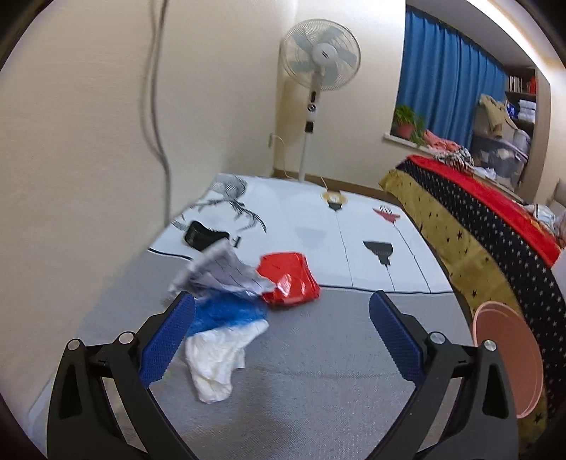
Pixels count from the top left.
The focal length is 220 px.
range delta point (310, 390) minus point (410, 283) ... -133 millimeters.
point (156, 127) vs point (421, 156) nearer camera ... Point (156, 127).
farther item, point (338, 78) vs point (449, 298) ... Point (338, 78).
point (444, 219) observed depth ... 581 millimeters.
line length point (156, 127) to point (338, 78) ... 1103 millimeters.
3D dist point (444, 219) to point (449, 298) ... 452 millimeters.
